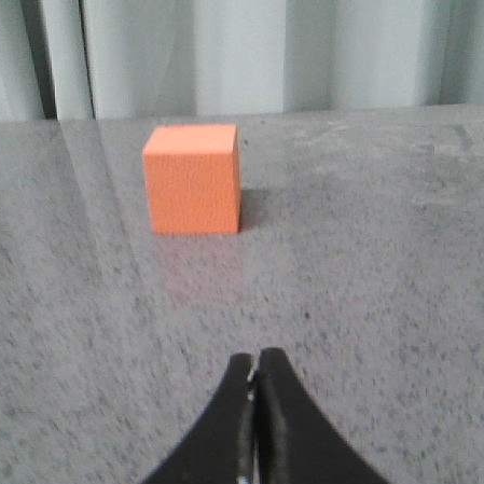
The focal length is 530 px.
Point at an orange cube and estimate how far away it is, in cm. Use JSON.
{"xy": [191, 161], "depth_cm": 34.6}
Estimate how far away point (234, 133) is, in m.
0.376
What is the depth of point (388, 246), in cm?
35.0
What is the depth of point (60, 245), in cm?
36.4
